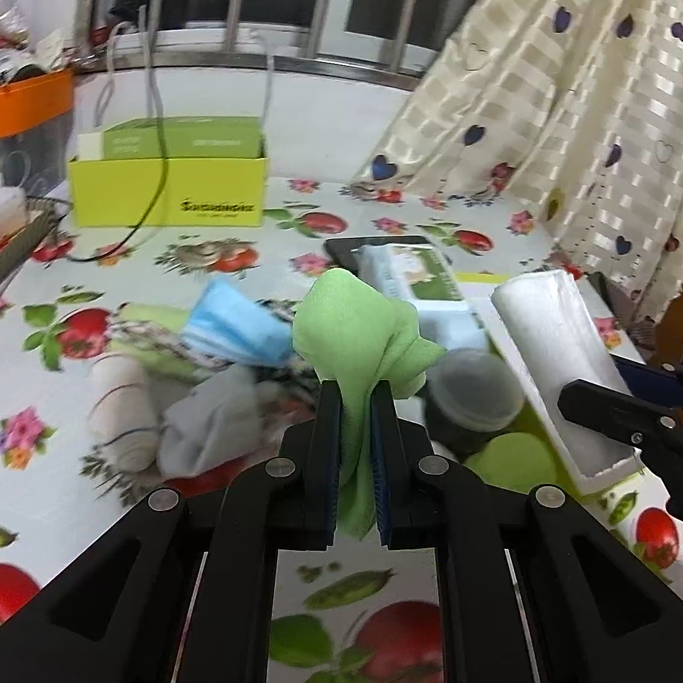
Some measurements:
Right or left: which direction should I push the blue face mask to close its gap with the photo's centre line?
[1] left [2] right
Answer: 2
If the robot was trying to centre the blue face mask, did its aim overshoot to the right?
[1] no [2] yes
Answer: 2
